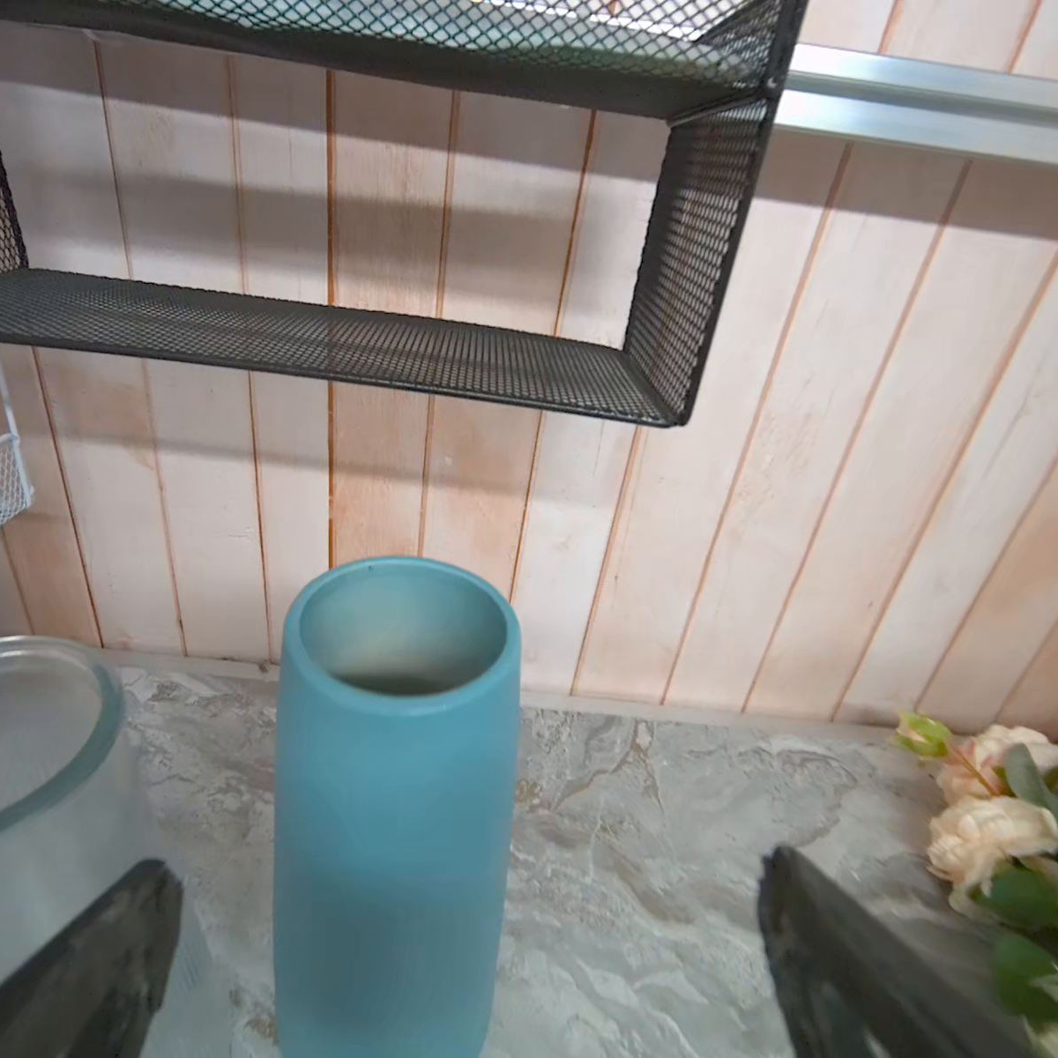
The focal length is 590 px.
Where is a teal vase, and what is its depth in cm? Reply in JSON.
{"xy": [390, 787], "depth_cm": 16.1}
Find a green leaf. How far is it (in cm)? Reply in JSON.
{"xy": [1019, 897], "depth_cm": 33.6}
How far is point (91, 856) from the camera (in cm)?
16.1
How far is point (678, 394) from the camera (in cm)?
23.7
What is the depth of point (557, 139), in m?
0.324
